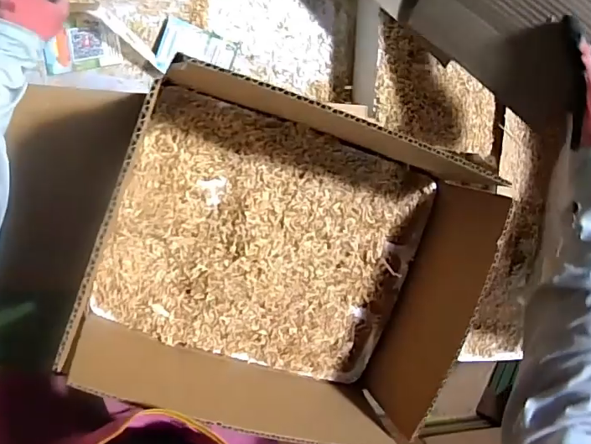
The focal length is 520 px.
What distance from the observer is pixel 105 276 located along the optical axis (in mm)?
360

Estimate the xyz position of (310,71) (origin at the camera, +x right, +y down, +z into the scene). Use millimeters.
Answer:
(23, -171, 588)

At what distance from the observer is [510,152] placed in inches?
23.61

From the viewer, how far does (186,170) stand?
36.5cm

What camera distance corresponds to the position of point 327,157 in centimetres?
39.1

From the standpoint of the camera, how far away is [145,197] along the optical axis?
1.177 ft

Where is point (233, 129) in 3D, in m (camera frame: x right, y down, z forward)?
(-0.045, -0.067, 0.372)

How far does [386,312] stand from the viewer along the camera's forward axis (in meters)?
0.435

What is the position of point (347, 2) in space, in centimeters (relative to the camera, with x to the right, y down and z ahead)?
(7.7, -25.3, 58.6)

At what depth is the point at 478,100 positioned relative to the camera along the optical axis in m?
0.582

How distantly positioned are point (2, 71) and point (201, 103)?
0.530ft

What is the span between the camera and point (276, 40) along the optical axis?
571mm

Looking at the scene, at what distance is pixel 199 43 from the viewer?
0.535 m
